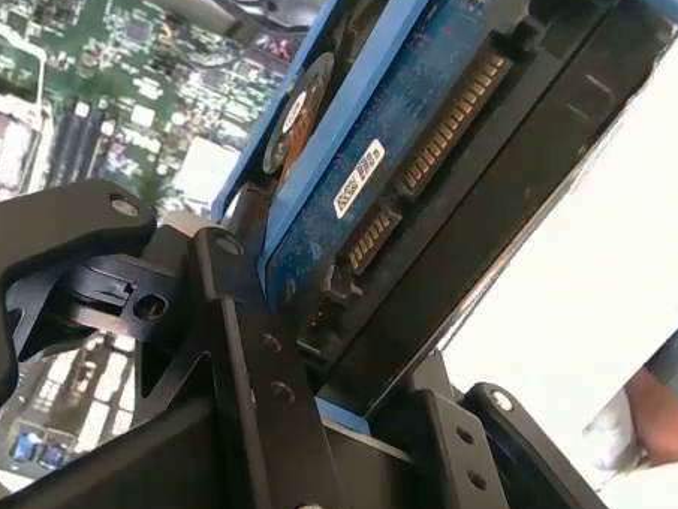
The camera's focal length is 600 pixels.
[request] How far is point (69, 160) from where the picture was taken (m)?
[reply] 0.435 m.
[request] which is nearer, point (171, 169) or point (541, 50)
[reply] Point (541, 50).
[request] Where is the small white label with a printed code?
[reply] It is on the blue circuit board, next to the gold connector pins.
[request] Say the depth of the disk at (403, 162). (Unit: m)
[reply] 0.101 m.
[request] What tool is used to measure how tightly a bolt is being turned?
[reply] A torque wrench
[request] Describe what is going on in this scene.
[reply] A black mechanical gripper is holding a computer drive with a blue frame around it, with the drive's connector pins facing the camera. Green circuit boards and other electronic parts lie on the left, and a bright white surface is on the right. Part of a person's arm or hand shows at the right edge.
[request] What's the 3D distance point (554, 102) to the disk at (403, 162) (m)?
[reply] 0.025 m.
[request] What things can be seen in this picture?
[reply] A black gripper, a drive with a blue frame, green circuit boards, some cables, a white surface and part of a person.
